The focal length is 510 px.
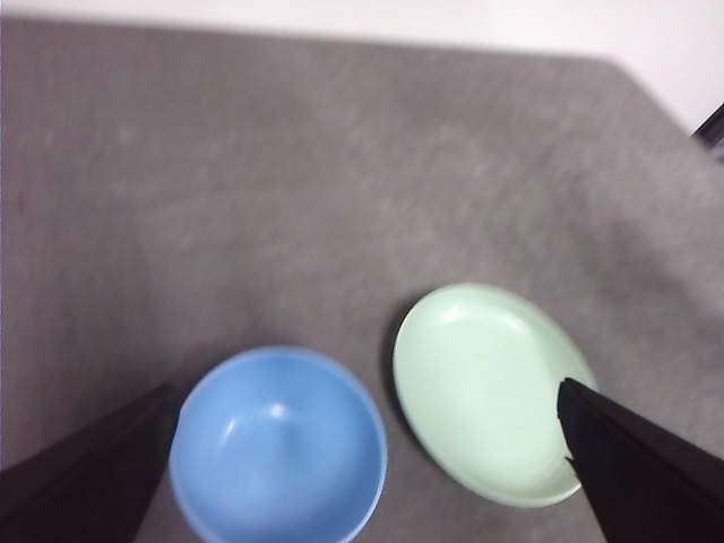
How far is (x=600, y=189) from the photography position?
73.4 cm

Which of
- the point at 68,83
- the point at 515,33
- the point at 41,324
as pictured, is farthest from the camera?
the point at 515,33

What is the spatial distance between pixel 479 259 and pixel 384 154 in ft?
0.567

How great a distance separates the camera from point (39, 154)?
1.497 feet

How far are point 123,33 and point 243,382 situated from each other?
452 millimetres

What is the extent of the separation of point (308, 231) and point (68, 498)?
1.415ft

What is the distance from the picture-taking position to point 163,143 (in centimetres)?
51.1

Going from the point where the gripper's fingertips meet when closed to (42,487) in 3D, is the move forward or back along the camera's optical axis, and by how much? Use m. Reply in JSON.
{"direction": "back", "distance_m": 0.044}

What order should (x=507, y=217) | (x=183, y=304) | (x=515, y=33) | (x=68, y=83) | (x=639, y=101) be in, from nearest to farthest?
(x=183, y=304), (x=68, y=83), (x=507, y=217), (x=515, y=33), (x=639, y=101)

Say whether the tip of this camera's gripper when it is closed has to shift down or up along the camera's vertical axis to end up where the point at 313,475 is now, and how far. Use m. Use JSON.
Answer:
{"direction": "down", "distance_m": 0.118}

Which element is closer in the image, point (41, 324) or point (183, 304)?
point (41, 324)

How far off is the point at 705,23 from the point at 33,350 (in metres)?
1.313

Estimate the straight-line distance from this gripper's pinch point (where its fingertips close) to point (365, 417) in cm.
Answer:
26.4

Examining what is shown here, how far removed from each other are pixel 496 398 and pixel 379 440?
0.143m

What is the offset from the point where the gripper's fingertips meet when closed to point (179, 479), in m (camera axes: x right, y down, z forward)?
(-0.117, 0.096, 0.190)

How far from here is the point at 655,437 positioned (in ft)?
0.299

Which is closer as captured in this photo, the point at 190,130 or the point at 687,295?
the point at 190,130

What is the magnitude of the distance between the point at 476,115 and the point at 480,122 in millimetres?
14

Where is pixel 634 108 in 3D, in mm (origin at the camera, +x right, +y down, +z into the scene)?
(476, -297, 934)

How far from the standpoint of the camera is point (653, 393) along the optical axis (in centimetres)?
53.7

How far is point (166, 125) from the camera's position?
52.7 cm

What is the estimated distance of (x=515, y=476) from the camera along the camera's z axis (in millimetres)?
417

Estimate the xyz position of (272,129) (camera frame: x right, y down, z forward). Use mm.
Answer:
(-110, -160, 577)

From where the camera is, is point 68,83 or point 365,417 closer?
point 365,417

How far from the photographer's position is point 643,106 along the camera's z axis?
95.1 centimetres

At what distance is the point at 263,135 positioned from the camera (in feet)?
1.856

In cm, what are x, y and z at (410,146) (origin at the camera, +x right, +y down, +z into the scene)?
(5.0, -15.8, 64.5)
